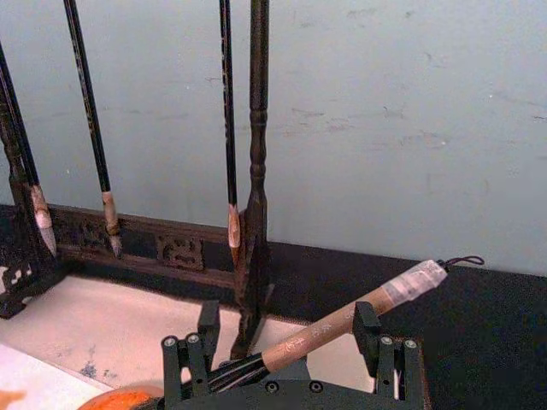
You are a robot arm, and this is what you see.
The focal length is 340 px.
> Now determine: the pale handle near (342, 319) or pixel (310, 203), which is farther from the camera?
Pixel (310, 203)
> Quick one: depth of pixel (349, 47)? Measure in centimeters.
36.5 cm
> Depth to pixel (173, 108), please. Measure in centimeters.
45.1 cm
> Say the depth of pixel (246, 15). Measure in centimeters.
38.0 cm
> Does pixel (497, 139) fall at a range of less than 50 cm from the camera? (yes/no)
Yes
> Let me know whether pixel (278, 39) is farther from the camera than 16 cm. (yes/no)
Yes
